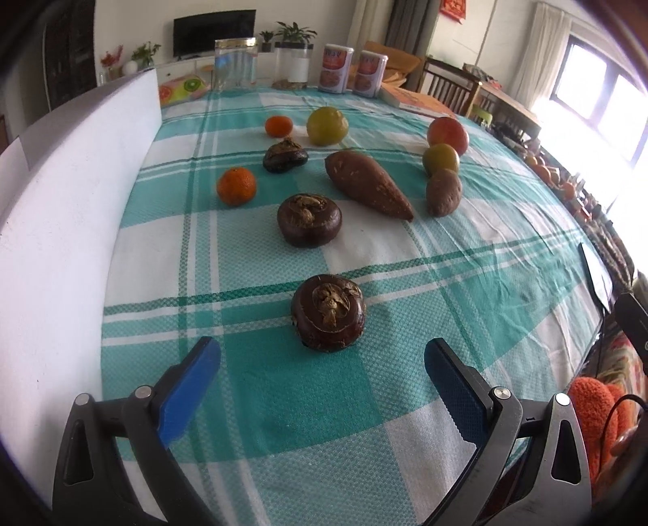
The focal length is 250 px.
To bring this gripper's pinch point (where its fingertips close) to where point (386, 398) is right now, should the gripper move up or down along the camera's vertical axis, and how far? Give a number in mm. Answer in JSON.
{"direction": "down", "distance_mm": 37}

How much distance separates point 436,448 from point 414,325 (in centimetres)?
8.1

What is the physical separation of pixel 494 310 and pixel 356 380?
0.134 metres

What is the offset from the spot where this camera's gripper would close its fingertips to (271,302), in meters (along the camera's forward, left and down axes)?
(0.018, 0.030, -0.014)

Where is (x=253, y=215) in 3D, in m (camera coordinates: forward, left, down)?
(0.189, 0.053, -0.041)

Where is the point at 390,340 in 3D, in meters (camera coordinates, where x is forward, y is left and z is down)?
(0.142, -0.042, 0.043)

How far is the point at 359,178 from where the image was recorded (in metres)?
0.197

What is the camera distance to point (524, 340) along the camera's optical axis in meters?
0.153

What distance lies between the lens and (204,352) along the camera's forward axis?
0.313 ft

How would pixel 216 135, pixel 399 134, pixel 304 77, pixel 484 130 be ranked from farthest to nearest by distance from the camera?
pixel 484 130
pixel 304 77
pixel 399 134
pixel 216 135

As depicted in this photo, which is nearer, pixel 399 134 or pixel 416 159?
pixel 416 159

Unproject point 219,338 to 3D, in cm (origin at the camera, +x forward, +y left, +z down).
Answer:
(12.9, 5.7, 4.0)

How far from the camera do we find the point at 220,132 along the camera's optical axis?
27.5 cm

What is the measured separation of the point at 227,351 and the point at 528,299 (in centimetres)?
26.4

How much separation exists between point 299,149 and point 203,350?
0.639 ft

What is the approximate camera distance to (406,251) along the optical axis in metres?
0.189

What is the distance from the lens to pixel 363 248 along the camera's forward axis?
184 millimetres

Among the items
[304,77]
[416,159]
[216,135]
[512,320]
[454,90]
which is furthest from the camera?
[454,90]

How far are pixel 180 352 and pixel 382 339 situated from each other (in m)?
0.118

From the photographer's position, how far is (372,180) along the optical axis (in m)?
0.193

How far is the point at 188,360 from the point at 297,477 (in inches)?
3.07

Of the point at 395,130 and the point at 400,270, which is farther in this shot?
the point at 395,130

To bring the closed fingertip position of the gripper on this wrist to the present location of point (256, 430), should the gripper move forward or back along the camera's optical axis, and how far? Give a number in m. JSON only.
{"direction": "back", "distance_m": 0.028}

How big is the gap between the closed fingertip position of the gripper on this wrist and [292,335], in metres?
0.018

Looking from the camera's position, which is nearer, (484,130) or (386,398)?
(386,398)

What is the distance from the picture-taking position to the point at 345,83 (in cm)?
44.9

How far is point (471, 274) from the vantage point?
186 millimetres
